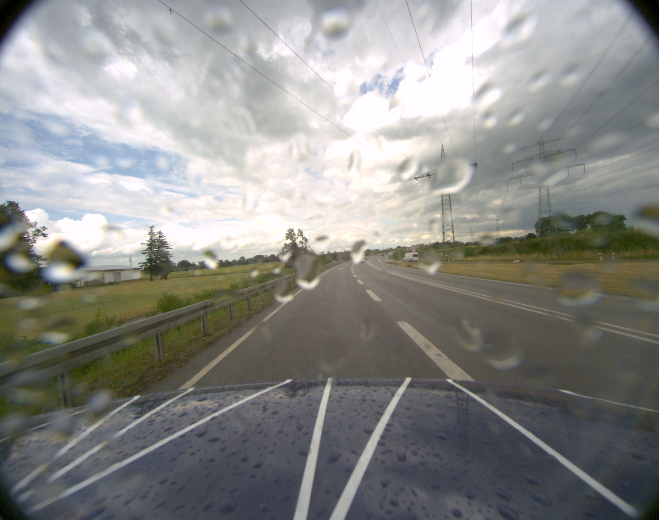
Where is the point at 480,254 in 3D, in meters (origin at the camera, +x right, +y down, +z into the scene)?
(35.12, -2.00, 54.33)

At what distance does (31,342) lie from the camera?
13811 millimetres

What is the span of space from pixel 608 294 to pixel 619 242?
146 feet

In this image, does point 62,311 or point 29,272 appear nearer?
point 62,311

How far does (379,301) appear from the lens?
29.6 feet

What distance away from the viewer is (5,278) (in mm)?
56054

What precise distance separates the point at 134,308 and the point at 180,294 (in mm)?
7521

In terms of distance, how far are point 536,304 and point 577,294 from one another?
11.6 ft

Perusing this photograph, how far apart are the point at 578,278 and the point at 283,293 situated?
18.0m

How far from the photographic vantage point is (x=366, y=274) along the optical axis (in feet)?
80.3

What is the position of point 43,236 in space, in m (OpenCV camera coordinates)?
(-85.36, -7.92, 68.78)

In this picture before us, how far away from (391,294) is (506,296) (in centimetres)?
442

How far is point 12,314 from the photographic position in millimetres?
24941

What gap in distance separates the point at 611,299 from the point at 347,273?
20.8 metres

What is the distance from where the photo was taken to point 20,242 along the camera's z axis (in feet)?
197

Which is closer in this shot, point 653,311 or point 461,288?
point 653,311

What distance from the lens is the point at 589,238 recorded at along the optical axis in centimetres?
4030

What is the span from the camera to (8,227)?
6043 cm

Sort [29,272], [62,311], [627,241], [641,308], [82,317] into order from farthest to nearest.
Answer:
[29,272]
[627,241]
[62,311]
[82,317]
[641,308]

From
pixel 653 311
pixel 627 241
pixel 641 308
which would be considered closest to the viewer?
pixel 653 311

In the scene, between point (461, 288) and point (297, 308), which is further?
point (461, 288)

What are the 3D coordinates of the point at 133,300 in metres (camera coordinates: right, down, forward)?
(-24.04, 4.63, 28.22)

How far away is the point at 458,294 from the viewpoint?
402 inches
